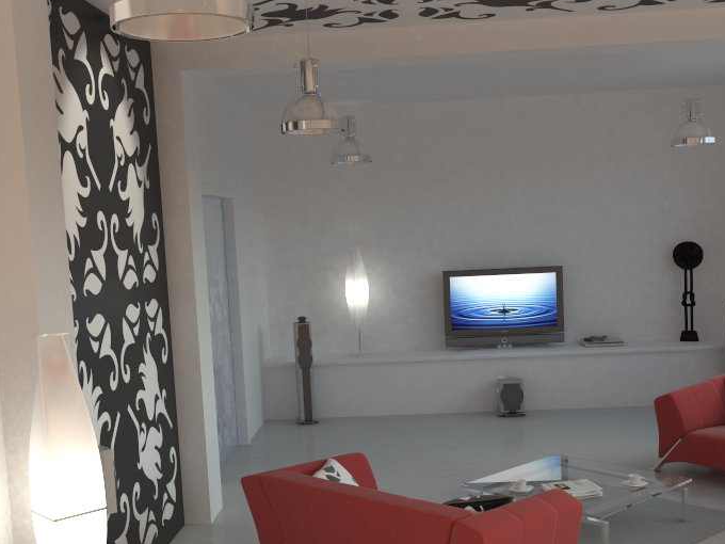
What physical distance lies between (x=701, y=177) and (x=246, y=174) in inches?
202

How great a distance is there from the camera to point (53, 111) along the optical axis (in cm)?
439

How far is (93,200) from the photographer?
542 cm

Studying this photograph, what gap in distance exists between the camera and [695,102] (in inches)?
326

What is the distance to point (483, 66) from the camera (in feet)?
28.1

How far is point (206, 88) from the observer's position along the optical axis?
8.50 metres

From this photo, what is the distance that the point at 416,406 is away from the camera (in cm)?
1054

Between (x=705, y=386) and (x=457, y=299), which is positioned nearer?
(x=705, y=386)

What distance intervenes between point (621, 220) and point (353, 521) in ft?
22.7

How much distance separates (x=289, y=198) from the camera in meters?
11.1

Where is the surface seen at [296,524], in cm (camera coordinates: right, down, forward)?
(-37, 143, 531)

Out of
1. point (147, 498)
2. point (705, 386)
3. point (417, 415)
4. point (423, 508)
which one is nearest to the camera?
point (423, 508)

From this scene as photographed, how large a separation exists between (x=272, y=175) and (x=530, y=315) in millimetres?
3391

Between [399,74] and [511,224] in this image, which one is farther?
[511,224]

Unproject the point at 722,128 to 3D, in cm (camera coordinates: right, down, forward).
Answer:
(407, -162, 1075)

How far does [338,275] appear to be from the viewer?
11113 mm

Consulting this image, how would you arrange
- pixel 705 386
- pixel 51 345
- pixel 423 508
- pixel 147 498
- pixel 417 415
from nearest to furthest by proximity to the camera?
1. pixel 51 345
2. pixel 423 508
3. pixel 147 498
4. pixel 705 386
5. pixel 417 415

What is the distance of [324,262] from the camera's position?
11.1 metres

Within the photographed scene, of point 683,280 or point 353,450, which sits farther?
point 683,280

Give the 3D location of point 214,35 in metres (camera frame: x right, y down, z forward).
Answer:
(-0.42, -0.66, 2.71)

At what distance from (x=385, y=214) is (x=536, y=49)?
458cm

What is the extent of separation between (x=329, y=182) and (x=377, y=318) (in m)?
1.67

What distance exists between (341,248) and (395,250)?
62 centimetres
